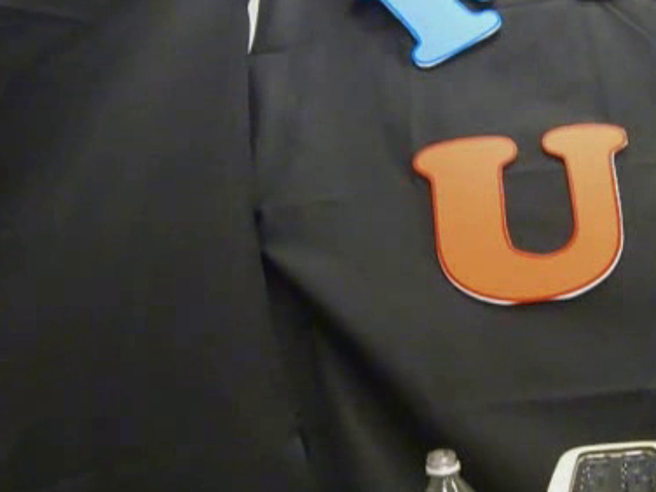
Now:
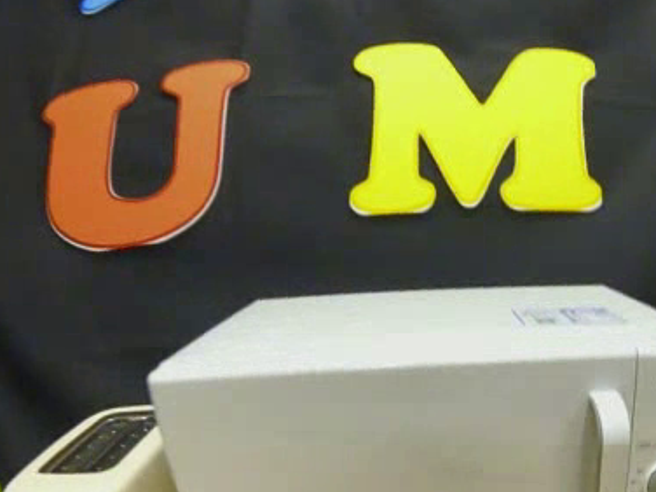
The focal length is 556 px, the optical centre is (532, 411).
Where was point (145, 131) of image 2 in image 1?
[536, 189]
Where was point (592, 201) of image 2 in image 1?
out of view
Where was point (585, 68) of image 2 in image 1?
out of view
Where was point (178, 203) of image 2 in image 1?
[586, 260]
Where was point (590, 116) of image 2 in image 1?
out of view
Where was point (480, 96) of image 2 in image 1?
out of view
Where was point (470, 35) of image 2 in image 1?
out of view
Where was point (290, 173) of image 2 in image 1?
out of view
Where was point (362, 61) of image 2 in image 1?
out of view
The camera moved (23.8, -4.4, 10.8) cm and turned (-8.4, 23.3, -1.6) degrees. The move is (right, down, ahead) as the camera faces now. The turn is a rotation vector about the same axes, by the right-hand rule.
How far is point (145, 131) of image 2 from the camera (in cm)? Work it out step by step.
Same point in image 1: (536, 189)
Lens distortion: too large to triangulate
Estimated depth ≈ 49.5 cm
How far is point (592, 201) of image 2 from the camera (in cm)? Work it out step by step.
Same point in image 1: out of view, so can't triangulate
Estimated depth ≈ 71.9 cm
